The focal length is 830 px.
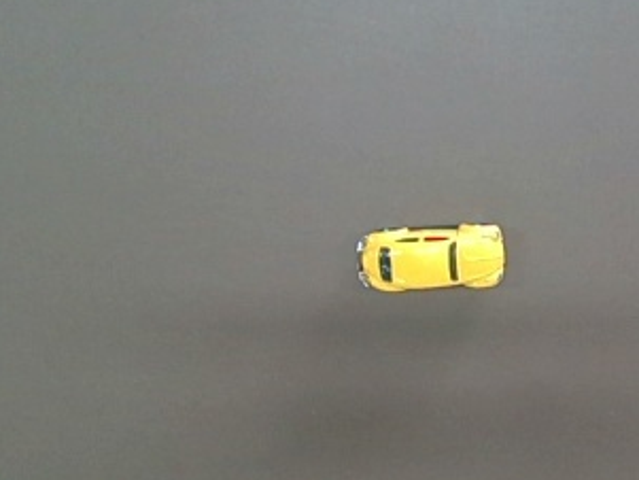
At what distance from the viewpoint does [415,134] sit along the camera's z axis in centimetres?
61.1

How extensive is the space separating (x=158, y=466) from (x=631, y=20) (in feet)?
1.660

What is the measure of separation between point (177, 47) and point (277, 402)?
281 millimetres

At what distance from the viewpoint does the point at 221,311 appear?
26.03 inches

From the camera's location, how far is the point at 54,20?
0.644m

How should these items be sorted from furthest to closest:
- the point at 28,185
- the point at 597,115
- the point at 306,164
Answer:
the point at 28,185, the point at 306,164, the point at 597,115

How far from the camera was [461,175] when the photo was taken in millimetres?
610

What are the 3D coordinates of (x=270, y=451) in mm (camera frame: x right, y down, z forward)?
(-37, 169, 674)

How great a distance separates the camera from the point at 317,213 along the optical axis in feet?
2.081

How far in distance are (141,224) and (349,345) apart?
0.184 metres

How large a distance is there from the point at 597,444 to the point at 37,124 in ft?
1.628

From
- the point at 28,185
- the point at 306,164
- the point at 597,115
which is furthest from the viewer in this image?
the point at 28,185

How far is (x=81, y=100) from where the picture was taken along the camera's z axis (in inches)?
25.64

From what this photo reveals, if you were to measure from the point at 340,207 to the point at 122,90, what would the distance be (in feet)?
0.602

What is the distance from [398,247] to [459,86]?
0.127 m

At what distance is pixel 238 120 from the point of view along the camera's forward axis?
633 mm

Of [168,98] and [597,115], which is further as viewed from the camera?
[168,98]

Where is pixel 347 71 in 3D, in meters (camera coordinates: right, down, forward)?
(0.022, -0.124, 0.612)

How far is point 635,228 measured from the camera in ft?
1.943

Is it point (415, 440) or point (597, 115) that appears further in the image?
point (415, 440)

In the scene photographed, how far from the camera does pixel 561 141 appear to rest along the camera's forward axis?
59.2 centimetres

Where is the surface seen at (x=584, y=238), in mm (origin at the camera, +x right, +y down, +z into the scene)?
(201, -1, 601)

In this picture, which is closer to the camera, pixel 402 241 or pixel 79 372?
pixel 402 241
